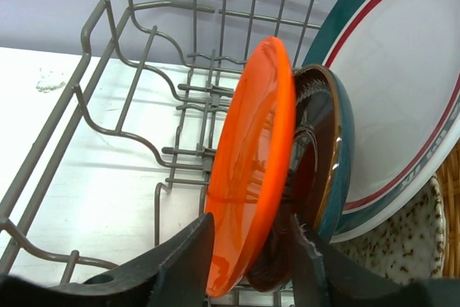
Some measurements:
### How far off is the small speckled grey round from the hand's fingertips?
83 mm.

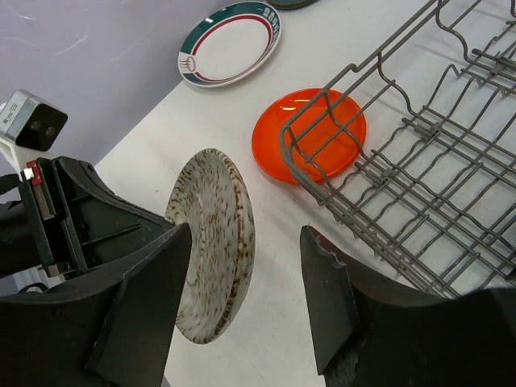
### How far off is the orange plate at <339, 153> from the hand's fingertips?
279 mm.

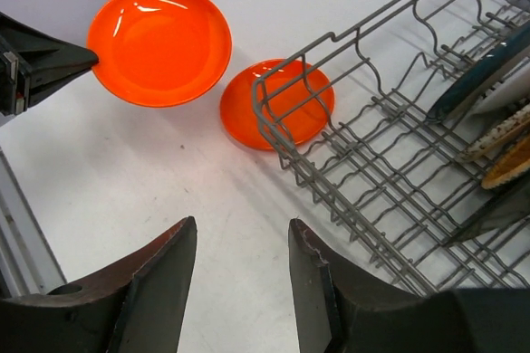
### How far off is the orange plate at <160, 40> from the hand's fingertips?
316 mm.

